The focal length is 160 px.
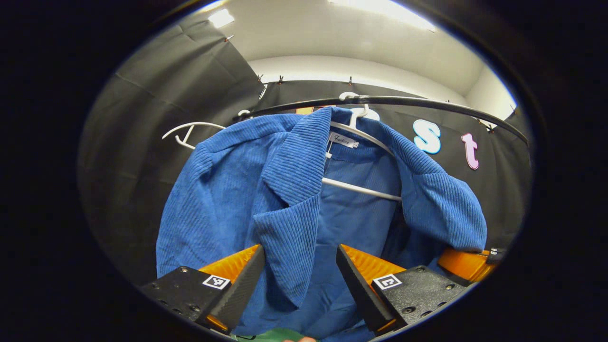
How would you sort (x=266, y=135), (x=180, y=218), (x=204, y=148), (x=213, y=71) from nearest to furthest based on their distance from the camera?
(x=180, y=218) < (x=204, y=148) < (x=266, y=135) < (x=213, y=71)

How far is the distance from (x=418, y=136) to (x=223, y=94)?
114.6 centimetres

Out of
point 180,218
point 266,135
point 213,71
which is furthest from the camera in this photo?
point 213,71

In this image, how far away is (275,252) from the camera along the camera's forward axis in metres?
0.14

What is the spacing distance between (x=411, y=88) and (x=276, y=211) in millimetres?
1350

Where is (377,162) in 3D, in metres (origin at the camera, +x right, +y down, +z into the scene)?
(0.116, -0.019, 0.218)

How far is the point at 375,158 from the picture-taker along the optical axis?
0.727 ft

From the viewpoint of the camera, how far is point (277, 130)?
0.18 meters

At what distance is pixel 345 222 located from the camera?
0.21 metres

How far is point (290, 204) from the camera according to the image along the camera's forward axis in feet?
0.48

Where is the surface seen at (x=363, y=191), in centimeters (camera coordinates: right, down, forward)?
(8.2, 2.8, 19.5)

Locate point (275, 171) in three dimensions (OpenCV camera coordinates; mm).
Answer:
(-30, -2, 158)

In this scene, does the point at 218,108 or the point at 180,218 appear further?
the point at 218,108

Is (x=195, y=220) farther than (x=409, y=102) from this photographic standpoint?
No

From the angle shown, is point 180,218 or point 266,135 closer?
point 180,218

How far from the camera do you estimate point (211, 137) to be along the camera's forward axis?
0.16m

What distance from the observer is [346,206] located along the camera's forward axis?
0.699 feet

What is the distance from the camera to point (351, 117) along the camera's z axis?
0.22 meters

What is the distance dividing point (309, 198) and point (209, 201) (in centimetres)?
11.0

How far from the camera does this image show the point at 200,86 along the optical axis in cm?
49.8

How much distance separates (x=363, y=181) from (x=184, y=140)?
0.39 metres

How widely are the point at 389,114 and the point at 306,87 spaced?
0.60 m

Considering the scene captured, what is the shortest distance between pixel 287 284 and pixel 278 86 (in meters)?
1.27
